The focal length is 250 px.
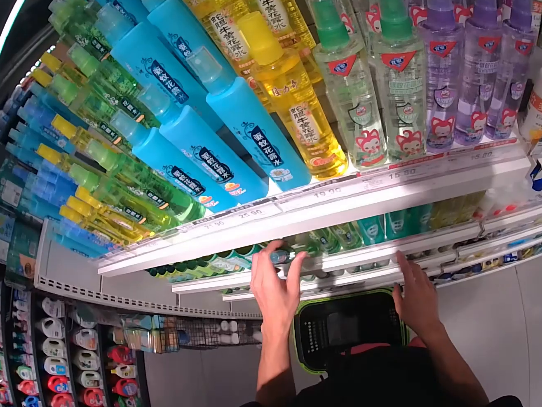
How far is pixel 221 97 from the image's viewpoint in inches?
8.17

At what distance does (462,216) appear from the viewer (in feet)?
1.286

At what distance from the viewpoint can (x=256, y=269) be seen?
414 mm

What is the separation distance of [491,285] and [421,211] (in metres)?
1.273

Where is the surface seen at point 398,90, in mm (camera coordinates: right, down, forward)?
(102, -98, 176)

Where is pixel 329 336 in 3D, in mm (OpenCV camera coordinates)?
(332, 795, 1334)

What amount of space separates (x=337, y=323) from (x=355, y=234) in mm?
1146

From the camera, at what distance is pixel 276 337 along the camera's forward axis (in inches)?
15.37

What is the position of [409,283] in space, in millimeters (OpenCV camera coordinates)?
(276, 159, 435)

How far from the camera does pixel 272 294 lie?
15.33 inches

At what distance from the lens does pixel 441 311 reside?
1.107 m

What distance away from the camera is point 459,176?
0.239m

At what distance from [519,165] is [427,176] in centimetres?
14.1

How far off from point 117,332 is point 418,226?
48.44 inches

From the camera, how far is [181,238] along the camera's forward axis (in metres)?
0.392

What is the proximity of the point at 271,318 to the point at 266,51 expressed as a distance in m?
0.384

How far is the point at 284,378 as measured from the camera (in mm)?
377

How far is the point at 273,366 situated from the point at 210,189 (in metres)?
0.318
